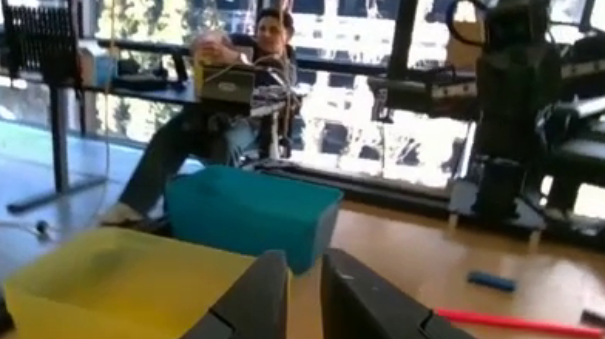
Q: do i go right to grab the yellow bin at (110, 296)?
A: No.
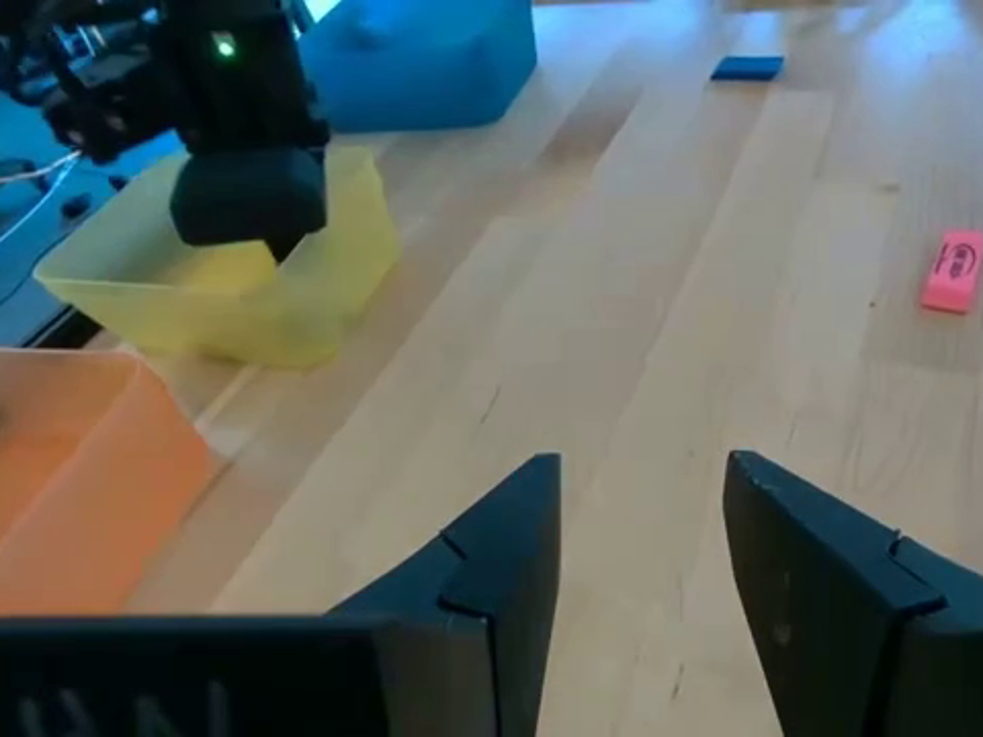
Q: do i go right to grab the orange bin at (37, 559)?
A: No.
